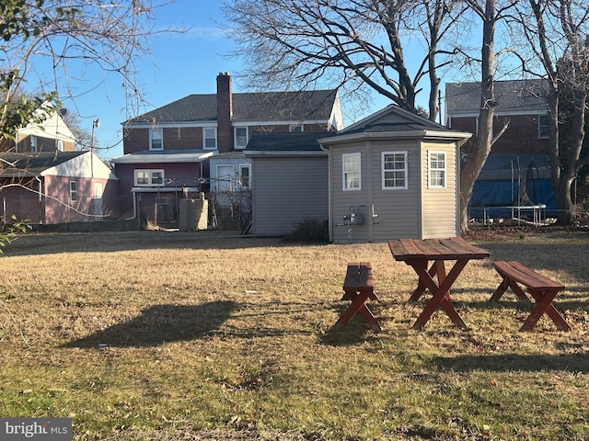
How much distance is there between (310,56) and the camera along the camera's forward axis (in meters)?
20.5

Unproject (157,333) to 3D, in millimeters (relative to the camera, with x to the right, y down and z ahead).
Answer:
(-1520, 1254, 5707)

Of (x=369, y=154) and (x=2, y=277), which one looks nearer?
(x=2, y=277)

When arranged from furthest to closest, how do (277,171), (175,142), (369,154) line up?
(175,142) → (277,171) → (369,154)

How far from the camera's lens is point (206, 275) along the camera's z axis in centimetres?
941

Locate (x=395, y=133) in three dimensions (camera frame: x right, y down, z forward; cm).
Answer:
(285, -246, 1453)

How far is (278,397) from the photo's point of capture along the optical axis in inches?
152

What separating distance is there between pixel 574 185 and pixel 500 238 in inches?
481

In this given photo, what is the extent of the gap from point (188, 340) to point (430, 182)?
11.3 meters

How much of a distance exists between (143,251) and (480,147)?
36.6 feet

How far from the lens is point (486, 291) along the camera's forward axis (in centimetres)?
741

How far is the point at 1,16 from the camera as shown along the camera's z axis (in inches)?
148

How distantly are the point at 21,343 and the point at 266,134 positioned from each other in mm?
15079

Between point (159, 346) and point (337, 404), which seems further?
point (159, 346)

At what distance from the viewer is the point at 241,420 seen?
3.47 metres

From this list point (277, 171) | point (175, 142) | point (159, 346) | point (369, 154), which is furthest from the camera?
point (175, 142)

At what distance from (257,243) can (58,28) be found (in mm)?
12126

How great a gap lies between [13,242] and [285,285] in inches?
571

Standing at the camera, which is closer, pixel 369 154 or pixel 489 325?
pixel 489 325

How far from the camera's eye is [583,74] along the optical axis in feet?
52.7

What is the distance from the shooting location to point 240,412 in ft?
11.8

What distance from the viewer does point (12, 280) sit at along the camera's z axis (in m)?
9.00

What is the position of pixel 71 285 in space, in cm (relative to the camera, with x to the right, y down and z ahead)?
(-369, 107, 848)
